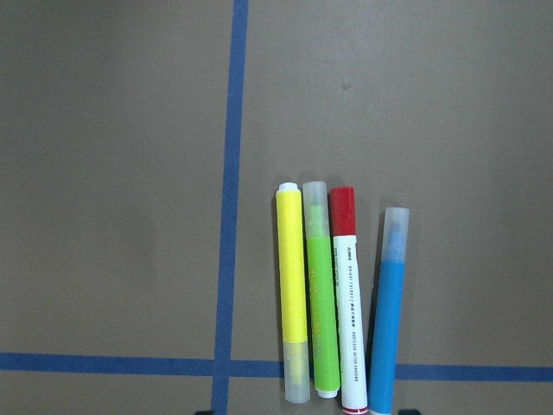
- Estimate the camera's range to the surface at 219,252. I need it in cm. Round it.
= 25
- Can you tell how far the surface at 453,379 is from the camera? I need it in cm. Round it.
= 27
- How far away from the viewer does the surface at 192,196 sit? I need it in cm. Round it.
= 26
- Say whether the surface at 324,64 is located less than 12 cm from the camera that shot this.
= No
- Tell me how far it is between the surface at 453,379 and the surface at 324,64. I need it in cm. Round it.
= 23
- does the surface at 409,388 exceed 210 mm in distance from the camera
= Yes
